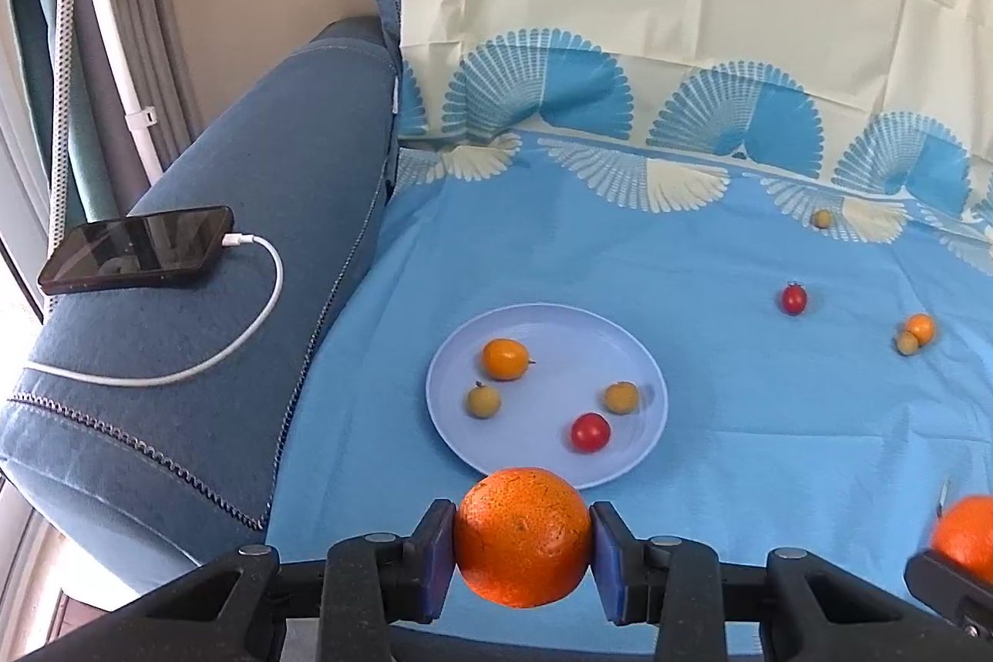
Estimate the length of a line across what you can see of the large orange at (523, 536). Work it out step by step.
Real span ≈ 3.2 cm
Edges: (523, 468), (523, 607)
Apparent span = 607 - 468 = 139 px
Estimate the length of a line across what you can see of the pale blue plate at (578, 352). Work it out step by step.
Real span ≈ 19.0 cm
Edges: (428, 373), (667, 413)
Apparent span = sqrt((667 - 428)^2 + (413 - 373)^2) = 242 px
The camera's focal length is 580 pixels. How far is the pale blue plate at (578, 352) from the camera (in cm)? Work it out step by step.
Depth = focal length * real span / apparent span = 580 * 19.0 / 242 = 45.5 cm
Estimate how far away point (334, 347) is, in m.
0.450
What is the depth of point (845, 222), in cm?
66.5
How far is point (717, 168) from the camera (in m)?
0.710
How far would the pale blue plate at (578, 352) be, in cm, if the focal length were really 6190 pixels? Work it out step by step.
Depth = focal length * real span / apparent span = 6190 * 19.0 / 242 = 486.0 cm
